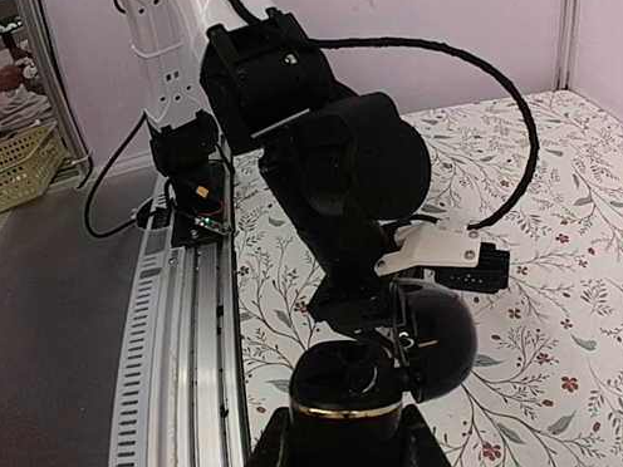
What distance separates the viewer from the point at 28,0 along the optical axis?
21.07 inches

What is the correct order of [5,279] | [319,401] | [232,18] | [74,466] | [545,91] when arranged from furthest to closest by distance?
1. [545,91]
2. [5,279]
3. [74,466]
4. [232,18]
5. [319,401]

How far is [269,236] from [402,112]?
1.406 feet

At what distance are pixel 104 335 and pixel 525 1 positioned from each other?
910 millimetres

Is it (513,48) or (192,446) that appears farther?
(513,48)

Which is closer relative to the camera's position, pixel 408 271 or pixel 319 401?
pixel 319 401

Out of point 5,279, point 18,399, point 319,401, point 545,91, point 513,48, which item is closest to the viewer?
point 319,401

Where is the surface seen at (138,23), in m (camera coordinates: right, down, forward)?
(-0.187, -0.218, 0.391)

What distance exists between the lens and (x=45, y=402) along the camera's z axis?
374mm

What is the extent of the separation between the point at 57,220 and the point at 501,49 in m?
0.90

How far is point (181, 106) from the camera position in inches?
18.72

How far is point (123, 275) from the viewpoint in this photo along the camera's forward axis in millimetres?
515

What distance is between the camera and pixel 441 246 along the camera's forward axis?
0.29 meters

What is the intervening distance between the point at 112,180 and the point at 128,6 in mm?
413

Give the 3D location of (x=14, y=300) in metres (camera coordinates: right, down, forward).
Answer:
(-0.421, 0.101, 0.505)

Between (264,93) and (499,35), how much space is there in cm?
69.1

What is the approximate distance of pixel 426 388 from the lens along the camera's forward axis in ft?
0.26

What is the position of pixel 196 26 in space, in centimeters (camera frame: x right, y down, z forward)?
(-8.0, -13.8, 25.9)

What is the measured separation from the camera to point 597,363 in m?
0.32

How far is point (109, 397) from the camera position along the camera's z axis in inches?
14.79

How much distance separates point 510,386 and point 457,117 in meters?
0.52

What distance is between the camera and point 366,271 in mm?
309
